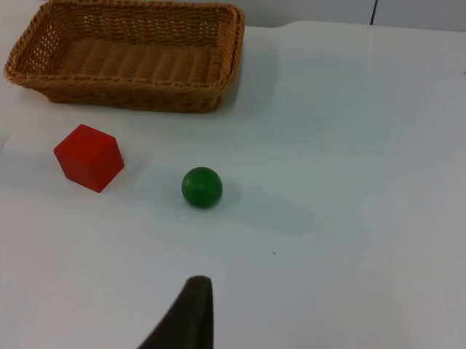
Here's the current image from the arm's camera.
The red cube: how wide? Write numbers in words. Three inches
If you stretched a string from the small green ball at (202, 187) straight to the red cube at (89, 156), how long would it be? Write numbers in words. Five inches
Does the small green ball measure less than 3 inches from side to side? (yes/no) Yes
